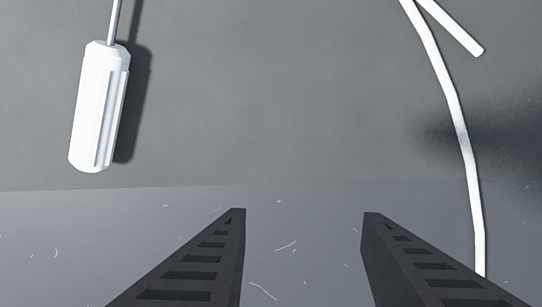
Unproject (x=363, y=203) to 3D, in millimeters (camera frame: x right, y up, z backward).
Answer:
(54, -29, -245)

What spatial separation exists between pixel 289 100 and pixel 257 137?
27mm

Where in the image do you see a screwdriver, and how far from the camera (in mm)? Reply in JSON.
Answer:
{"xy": [100, 100], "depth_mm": 205}

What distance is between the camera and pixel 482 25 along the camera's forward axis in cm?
20.8

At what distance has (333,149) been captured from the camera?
23.3cm

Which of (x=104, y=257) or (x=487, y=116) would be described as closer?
(x=487, y=116)

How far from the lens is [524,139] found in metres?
0.227

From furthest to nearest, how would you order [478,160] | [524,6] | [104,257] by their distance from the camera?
[104,257]
[478,160]
[524,6]

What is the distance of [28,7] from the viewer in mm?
213

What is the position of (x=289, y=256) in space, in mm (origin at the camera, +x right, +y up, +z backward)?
(11, -64, -258)

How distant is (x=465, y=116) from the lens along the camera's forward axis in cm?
22.4

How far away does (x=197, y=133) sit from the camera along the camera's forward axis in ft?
0.761

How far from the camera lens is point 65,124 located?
0.764 ft

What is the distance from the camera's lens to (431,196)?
24.2cm

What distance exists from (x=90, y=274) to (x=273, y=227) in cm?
12.2

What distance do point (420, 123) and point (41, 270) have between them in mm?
248

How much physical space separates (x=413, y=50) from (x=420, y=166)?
0.064m
